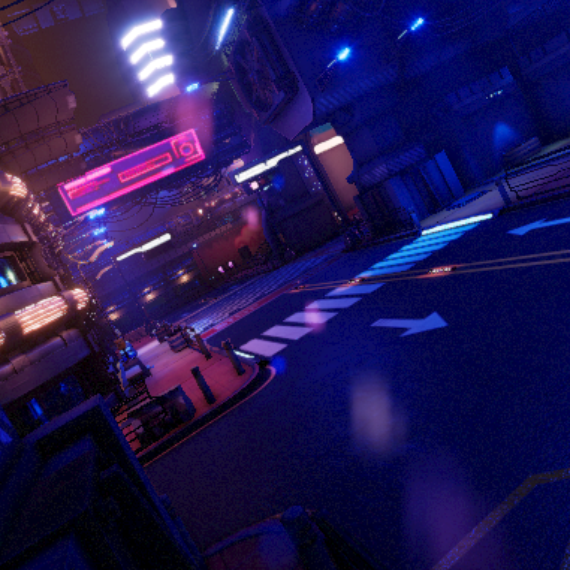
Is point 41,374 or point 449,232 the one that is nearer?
point 41,374

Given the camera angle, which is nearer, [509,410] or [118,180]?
[509,410]

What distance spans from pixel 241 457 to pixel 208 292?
5151 cm

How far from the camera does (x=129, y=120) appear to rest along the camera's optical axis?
118 ft

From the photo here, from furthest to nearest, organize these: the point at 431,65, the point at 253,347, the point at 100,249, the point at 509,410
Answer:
the point at 431,65, the point at 100,249, the point at 253,347, the point at 509,410

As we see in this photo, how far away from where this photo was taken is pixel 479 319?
9.63 metres

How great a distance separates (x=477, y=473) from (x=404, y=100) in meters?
26.0

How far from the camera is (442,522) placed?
5.14m

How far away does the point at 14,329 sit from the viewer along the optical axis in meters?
14.4

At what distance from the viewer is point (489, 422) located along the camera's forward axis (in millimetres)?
6327

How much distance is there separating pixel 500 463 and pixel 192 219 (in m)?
61.3

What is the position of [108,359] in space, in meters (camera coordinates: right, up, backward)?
(-11.02, -4.58, -29.98)

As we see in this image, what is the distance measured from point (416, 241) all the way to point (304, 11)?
40.6 ft

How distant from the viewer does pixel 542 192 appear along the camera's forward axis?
16543mm

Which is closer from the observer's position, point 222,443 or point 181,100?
point 222,443

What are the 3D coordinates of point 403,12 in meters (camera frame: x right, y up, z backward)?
(6.50, 15.06, -25.71)

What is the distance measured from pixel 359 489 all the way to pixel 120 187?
37342 mm

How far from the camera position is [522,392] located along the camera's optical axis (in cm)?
658

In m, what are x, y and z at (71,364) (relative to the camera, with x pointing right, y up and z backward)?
(-7.29, -2.65, -16.34)

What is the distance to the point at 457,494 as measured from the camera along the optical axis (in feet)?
17.8

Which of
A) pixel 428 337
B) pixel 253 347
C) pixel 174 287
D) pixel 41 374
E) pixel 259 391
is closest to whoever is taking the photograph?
pixel 428 337

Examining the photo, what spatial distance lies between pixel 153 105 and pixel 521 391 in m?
35.0

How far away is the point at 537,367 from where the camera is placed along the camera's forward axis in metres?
6.98
